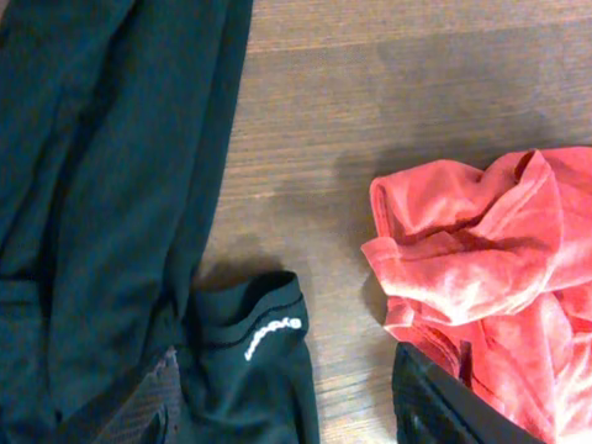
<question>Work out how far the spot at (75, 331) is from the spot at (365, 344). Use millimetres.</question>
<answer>201 mm</answer>
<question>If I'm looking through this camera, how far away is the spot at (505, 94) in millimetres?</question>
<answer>311 mm</answer>
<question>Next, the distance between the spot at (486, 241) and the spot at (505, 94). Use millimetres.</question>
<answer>129 mm</answer>
